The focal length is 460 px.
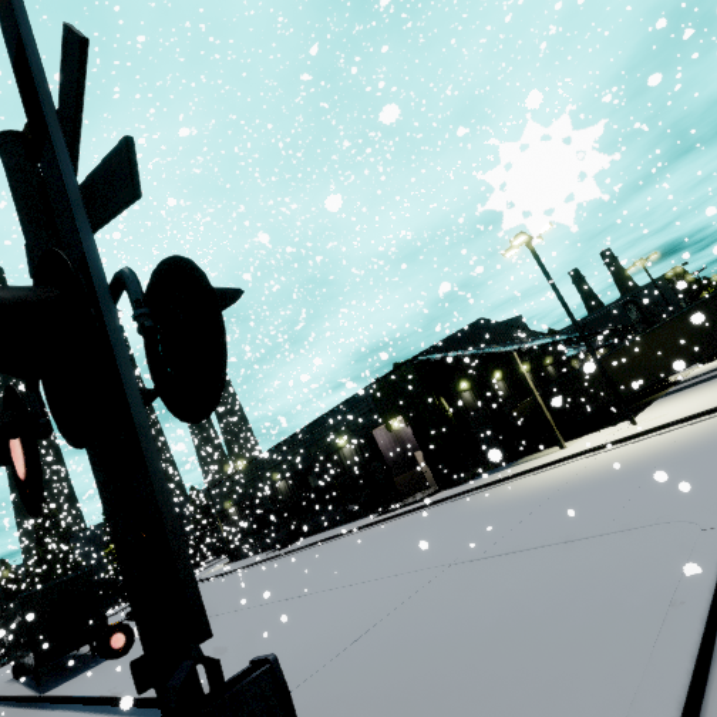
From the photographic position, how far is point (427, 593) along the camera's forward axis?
29.0 feet

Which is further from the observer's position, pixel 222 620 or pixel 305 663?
pixel 222 620

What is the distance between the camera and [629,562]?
653cm

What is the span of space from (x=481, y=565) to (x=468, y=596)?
161 cm

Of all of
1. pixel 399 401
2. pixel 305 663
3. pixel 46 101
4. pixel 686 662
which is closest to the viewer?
pixel 46 101

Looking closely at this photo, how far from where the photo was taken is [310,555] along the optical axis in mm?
25588

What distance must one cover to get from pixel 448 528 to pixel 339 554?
7393 mm

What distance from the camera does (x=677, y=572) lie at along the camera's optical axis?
18.6 ft

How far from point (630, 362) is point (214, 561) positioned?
6322 cm

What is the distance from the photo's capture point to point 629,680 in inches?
159

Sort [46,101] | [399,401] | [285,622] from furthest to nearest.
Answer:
[399,401], [285,622], [46,101]

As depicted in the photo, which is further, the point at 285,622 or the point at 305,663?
the point at 285,622

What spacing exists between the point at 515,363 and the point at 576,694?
68.0ft

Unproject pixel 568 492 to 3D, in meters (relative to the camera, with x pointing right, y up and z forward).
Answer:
(6.26, -4.11, 13.95)

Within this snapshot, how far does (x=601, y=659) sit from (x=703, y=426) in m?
14.1

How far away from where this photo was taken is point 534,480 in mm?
18932

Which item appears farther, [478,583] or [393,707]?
[478,583]

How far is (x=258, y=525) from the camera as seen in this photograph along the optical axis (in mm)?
40980

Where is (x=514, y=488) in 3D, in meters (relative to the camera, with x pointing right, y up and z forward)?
(6.32, -5.42, 18.88)

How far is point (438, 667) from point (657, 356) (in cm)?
2674

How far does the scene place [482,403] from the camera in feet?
104

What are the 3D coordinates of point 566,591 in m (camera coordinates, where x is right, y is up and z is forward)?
(2.90, -3.28, 6.42)

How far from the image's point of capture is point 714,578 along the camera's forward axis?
518cm
